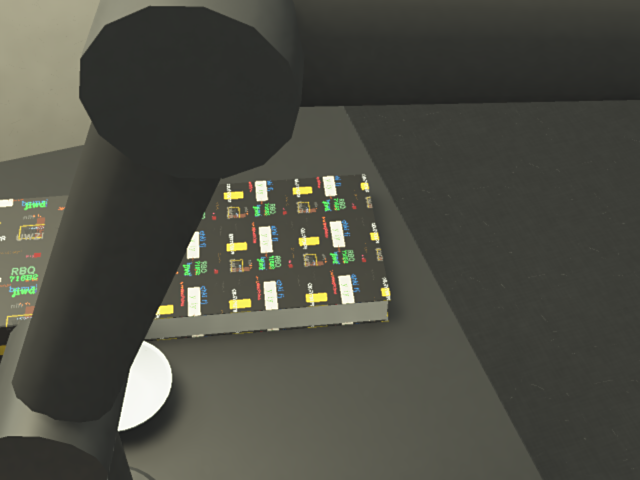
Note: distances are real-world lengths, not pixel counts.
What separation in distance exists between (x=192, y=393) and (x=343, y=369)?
12.2cm

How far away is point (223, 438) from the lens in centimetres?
69.9

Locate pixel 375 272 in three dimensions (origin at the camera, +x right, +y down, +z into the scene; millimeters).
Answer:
(47, 27, 772)

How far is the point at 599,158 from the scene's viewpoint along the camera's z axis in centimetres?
201.1

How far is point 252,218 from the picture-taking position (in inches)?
32.03

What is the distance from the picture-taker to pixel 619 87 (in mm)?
368

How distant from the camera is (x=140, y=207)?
0.346 metres

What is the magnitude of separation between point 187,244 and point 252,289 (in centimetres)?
37.4

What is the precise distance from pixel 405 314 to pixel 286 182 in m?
0.169

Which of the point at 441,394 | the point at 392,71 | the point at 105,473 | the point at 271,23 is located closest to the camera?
the point at 271,23

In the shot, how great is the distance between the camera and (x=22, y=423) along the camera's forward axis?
0.460 m

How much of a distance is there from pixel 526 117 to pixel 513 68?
1822 millimetres

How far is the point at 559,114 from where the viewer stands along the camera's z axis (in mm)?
2111

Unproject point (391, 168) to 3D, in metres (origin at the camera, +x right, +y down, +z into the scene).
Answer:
(0.155, -0.155, 1.987)

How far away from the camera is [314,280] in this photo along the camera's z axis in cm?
76.6

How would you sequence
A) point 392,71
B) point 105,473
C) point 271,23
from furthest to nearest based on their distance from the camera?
point 105,473
point 392,71
point 271,23

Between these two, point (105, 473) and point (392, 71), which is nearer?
point (392, 71)

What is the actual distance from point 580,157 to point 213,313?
1.452 meters

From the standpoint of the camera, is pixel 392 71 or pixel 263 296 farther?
pixel 263 296

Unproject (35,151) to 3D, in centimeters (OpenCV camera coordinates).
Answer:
(-34.9, -10.8, 112.2)

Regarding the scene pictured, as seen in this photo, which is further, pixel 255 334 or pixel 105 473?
pixel 255 334

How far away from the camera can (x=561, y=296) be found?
5.743 feet

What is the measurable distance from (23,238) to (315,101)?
0.505 m
